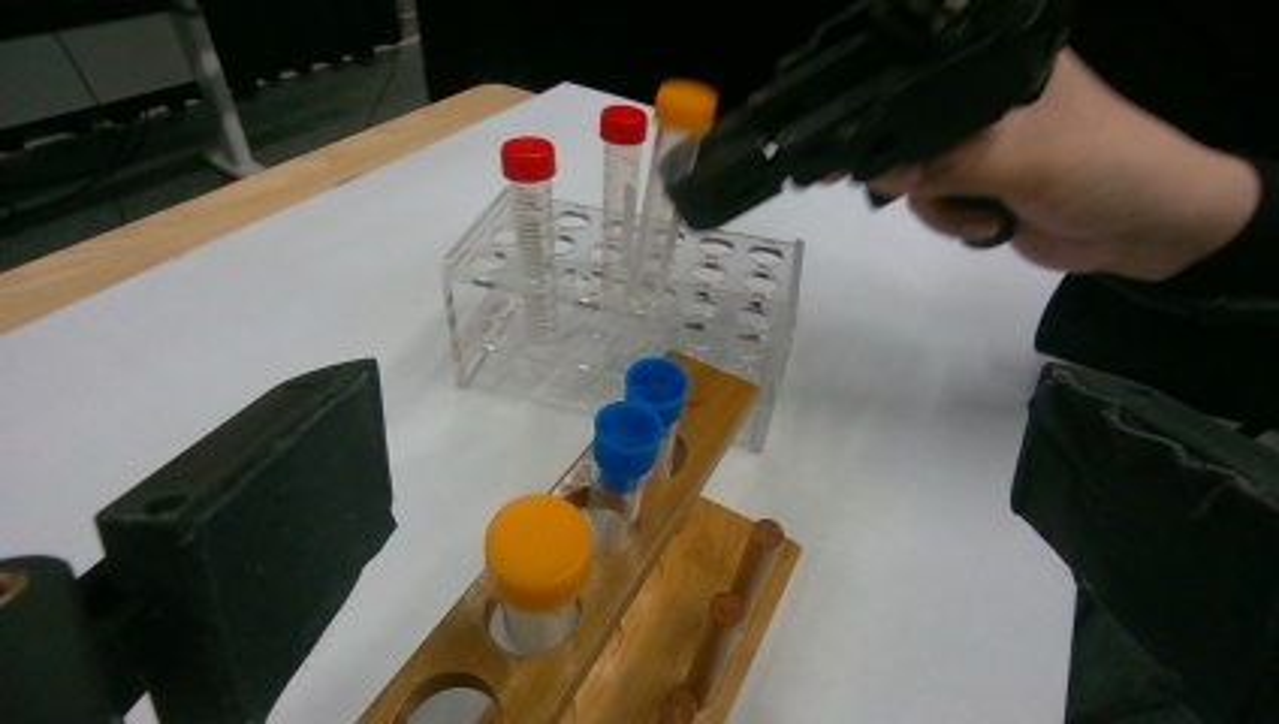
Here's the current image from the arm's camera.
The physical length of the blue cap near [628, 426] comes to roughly 0.8 in.
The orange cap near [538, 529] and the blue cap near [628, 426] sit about 1.5 in from each other.
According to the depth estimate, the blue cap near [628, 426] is 6.1 in from the camera.
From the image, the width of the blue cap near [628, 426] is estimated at 0.5 in.
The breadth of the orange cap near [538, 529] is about 0.8 in.
